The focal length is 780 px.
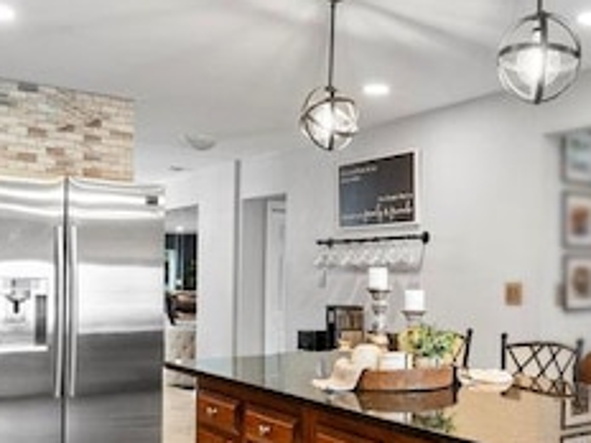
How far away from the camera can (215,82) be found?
205 inches

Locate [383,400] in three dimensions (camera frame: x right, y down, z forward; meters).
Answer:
(0.28, 0.55, 2.37)

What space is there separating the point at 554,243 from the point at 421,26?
1.67 meters

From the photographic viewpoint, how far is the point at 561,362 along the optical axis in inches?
176

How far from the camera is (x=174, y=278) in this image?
459 inches

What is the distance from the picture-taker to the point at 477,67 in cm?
453

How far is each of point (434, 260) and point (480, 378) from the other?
111 inches

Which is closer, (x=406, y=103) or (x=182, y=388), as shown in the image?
(x=406, y=103)

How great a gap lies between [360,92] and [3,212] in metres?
2.24

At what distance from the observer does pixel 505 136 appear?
5003 mm

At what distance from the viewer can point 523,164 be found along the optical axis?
4.85m

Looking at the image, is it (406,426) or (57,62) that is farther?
(57,62)

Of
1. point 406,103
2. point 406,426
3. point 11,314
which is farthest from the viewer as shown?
point 406,103

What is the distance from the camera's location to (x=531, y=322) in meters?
4.69

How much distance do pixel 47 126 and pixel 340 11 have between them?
7.97 ft

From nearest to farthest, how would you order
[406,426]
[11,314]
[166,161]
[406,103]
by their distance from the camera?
[406,426] < [11,314] < [406,103] < [166,161]

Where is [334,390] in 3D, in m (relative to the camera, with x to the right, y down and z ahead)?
(0.14, 0.55, 2.53)

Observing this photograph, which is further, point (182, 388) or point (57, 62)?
point (182, 388)

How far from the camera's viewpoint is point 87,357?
4655mm

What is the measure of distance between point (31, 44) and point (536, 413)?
3481 mm

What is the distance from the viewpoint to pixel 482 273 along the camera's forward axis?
16.8 ft

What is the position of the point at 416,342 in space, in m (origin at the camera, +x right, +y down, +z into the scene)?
(0.43, 0.43, 2.71)

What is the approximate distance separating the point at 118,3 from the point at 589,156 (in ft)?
9.62
